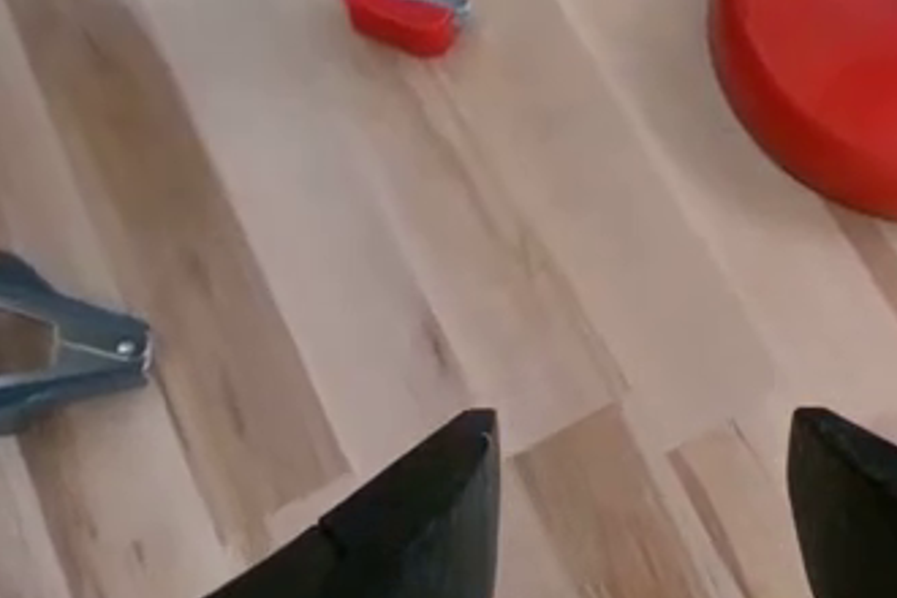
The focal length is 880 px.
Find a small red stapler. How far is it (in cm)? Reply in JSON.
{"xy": [403, 12], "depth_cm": 30.4}
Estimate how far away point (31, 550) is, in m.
0.26
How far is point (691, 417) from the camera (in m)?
0.28
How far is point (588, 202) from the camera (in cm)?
30.1
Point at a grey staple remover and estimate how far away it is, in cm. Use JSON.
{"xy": [91, 330], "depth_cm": 26.6}
